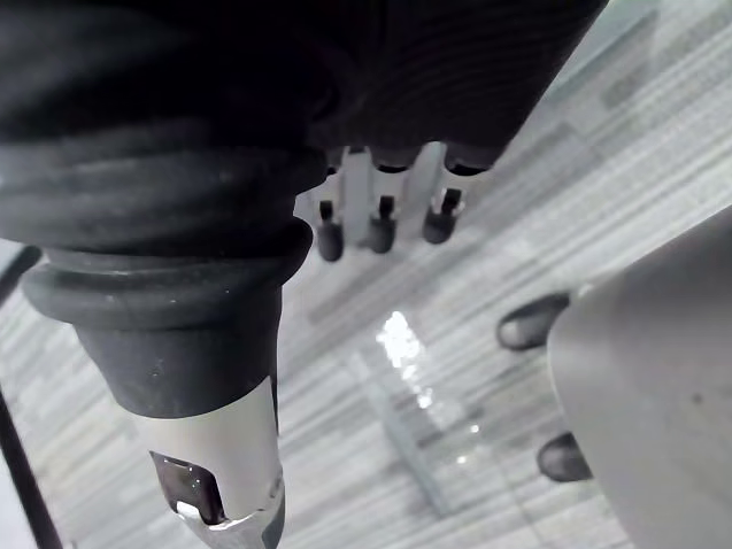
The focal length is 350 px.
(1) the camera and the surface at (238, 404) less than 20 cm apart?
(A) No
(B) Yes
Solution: B
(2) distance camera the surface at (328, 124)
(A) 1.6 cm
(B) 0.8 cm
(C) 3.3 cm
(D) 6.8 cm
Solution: D
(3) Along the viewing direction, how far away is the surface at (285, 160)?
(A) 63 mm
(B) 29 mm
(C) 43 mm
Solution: A
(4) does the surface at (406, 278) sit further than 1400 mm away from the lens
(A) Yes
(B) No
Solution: B
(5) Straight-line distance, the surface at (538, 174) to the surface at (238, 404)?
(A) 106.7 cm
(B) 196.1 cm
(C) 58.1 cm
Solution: C
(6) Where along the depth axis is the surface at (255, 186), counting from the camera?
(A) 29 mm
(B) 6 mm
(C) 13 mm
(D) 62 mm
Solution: D
